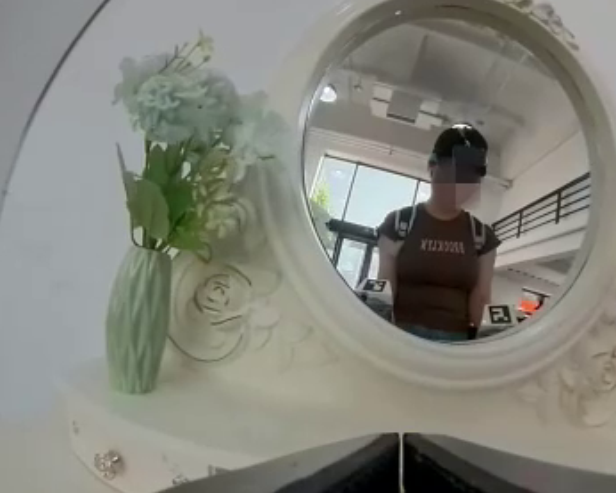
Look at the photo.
Q1. What is the depth value of the spot at column 476, row 435? Roughly is fine.
A1. About 22 centimetres.

Q2. Give me the depth of the spot at column 226, row 278. Roughly is fine.
A2. About 30 centimetres.

Q3. distance from the spot at column 275, row 388 to the spot at column 226, row 278? Roughly is fine.
A3. About 13 centimetres.

Q4. Tell me how far into the scene the spot at column 591, row 246 sits, measured from the camera. Roughly is fine.
A4. About 24 centimetres.

Q5. i need the depth for the spot at column 194, row 214
Roughly is fine.
A5. About 20 centimetres.

Q6. Estimate the extra distance from the camera to the spot at column 266, row 234 compared with the spot at column 534, row 474. Roughly is fine.
A6. About 26 centimetres.

